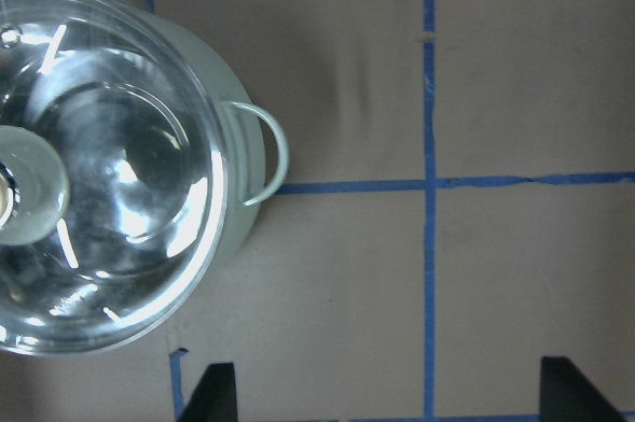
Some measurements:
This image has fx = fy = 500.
Operator: Sideways and up-down adjustment to point the claw at the pot at pixel [133, 157]?
Robot: left: 188 mm / up: 62 mm
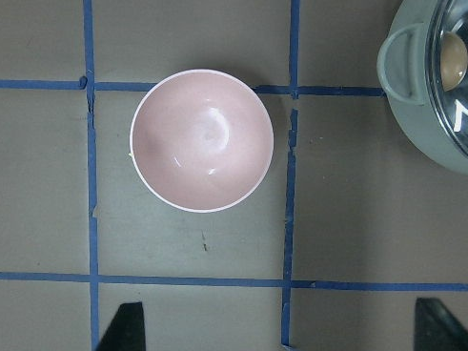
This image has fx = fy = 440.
Operator: Sideways and up-down adjustment to point the claw at the pink bowl at pixel [202, 131]?
Robot: left: 58 mm / up: 47 mm
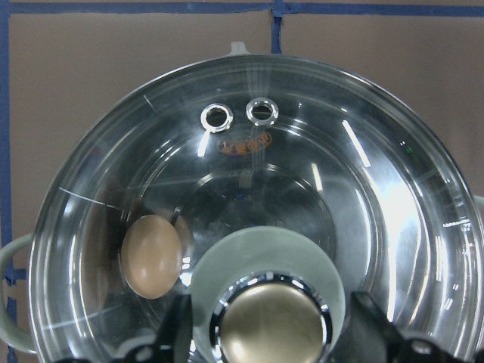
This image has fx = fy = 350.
Operator: Sideways and up-down adjustment to point the claw at the pot at pixel [303, 188]?
Robot: right: 34 mm / up: 43 mm
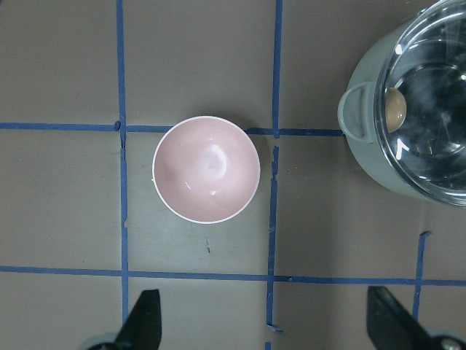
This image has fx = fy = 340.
Operator: Sideways and up-down adjustment to point the claw at the pink bowl at pixel [206, 167]?
Robot: left: 57 mm / up: 33 mm
